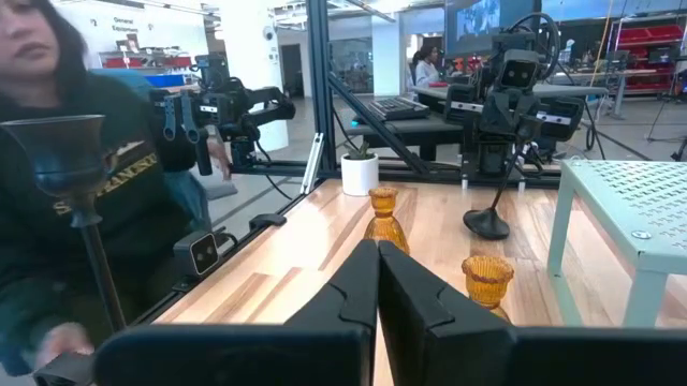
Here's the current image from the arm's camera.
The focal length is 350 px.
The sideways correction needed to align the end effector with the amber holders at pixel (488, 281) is ten centimetres right.
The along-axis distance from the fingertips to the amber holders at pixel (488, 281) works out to thirteen centimetres.
